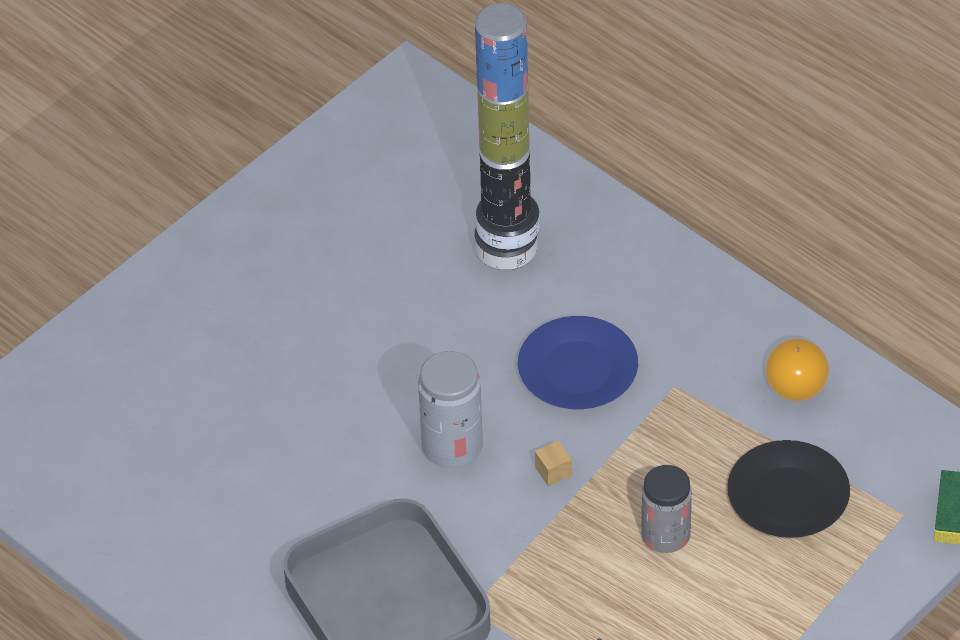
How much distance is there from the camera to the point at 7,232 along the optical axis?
6.299 m

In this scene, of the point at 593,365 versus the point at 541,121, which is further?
the point at 541,121

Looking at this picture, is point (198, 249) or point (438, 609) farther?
point (198, 249)

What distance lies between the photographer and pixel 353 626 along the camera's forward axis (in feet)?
16.373

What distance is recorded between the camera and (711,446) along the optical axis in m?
5.163

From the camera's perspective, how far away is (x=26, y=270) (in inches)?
245.98

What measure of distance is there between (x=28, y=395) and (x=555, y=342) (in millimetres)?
698

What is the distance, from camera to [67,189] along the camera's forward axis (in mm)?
6355

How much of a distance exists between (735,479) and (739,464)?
0.024 metres

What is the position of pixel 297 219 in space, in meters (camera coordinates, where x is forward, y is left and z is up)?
(5.430, 0.249, 0.137)

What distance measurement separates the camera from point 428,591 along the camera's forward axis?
5022 mm

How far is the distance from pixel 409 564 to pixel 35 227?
1469mm

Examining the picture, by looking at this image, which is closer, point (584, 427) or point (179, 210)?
point (584, 427)

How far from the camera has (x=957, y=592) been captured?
19.068 feet

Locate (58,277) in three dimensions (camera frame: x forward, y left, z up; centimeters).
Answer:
(623.7, 65.9, 6.6)

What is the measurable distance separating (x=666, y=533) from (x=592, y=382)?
297 mm

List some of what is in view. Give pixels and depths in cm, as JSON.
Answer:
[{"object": "jar", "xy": [666, 509], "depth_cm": 498.2}]

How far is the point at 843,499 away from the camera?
5.084 m
